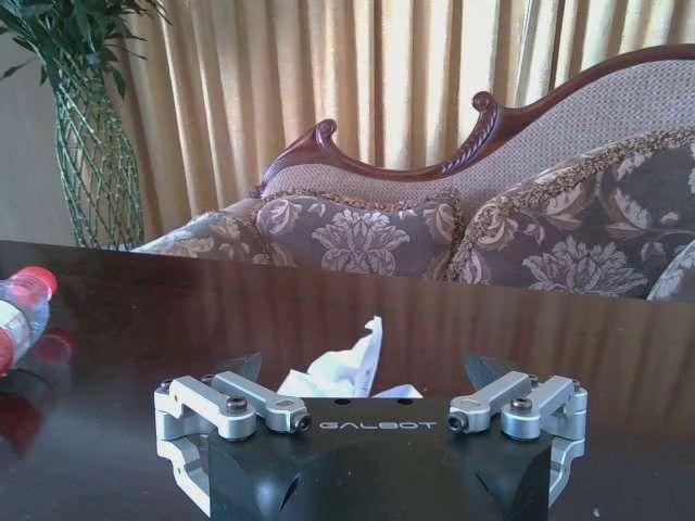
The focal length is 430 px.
Q: how much further is the surface at 558,162 than the surface at 583,490 from the cam
Roughly is fine.
A: 1.1 m
Q: Camera-to-surface at 310,263 range? Roughly is fine.
A: 1.4 m
Q: Distance to the surface at 214,135 exceeds distance to the surface at 87,384 by how much? Roughly is fine.
A: 2.0 m
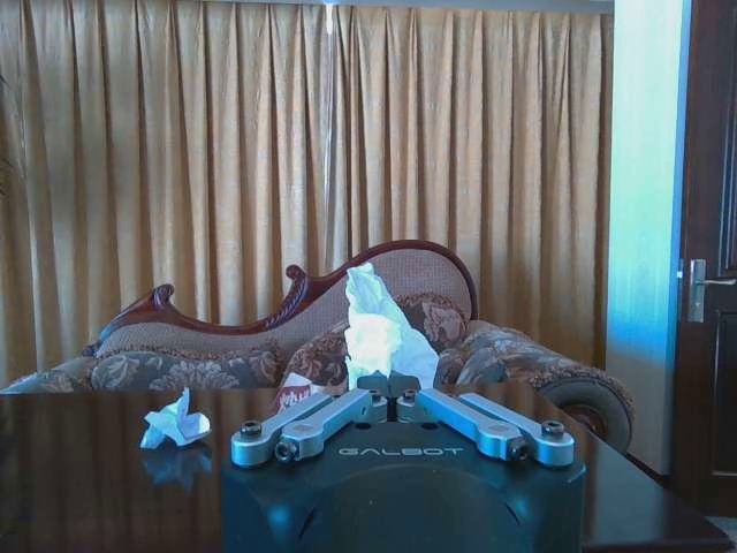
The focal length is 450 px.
Q: Camera-to-surface at 571,53 range? Roughly is fine.
A: 2.6 m
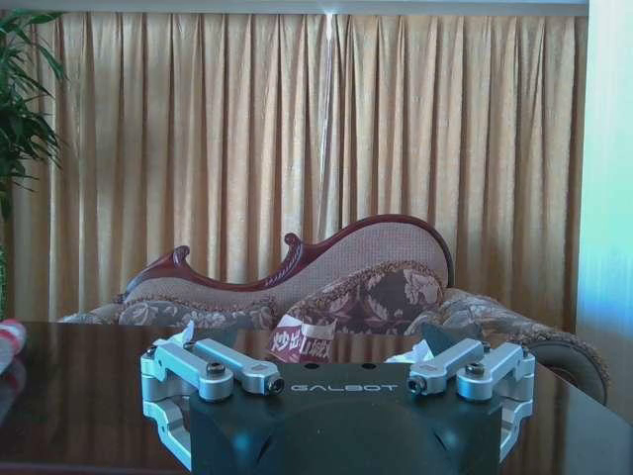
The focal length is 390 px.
Q: Camera-to-surface at 591,317 range? Roughly is fine.
A: 1.9 m
